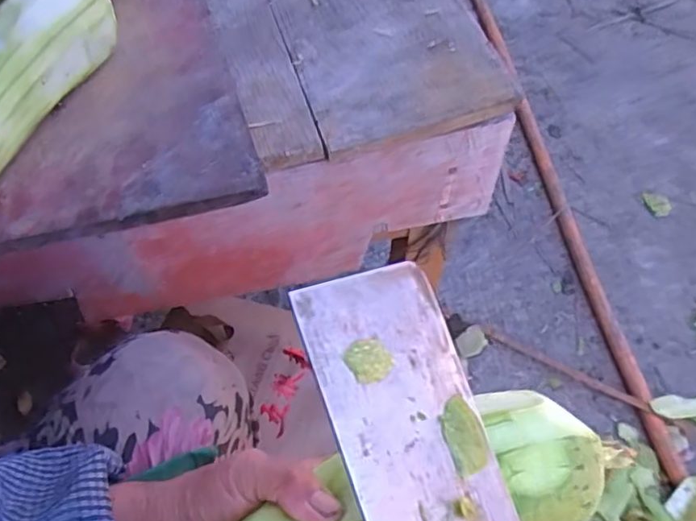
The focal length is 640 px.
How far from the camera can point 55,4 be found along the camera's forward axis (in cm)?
44.8

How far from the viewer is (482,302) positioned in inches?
39.86

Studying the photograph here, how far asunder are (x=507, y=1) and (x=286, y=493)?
4.755 feet

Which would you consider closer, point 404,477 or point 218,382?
point 404,477

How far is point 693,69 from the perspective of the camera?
138.8 cm

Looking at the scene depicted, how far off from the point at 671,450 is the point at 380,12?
2.223 ft

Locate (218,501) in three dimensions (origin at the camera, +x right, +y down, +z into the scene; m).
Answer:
(-0.068, 0.125, 0.317)

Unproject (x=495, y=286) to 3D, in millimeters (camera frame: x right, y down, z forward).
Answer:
(224, 43, 1034)

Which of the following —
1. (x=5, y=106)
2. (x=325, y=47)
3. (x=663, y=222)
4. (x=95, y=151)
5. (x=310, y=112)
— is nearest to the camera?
(x=5, y=106)

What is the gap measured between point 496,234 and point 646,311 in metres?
0.248

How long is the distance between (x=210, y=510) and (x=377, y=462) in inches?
4.26

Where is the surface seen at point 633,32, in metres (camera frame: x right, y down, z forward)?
(0.593, -0.481, 1.475)

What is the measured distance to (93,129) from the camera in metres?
0.464

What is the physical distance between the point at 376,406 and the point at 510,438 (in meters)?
0.101

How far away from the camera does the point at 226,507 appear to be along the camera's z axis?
31.6cm

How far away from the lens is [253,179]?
43.0 cm

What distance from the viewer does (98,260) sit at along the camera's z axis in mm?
505

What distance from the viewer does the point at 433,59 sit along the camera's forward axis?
0.528 m

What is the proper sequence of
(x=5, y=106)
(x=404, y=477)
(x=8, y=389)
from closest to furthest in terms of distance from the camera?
1. (x=404, y=477)
2. (x=5, y=106)
3. (x=8, y=389)

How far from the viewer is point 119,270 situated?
1.725 ft

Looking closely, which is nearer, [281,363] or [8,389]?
[281,363]

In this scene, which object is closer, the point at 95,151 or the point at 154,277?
the point at 95,151

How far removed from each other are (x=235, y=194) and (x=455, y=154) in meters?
0.198
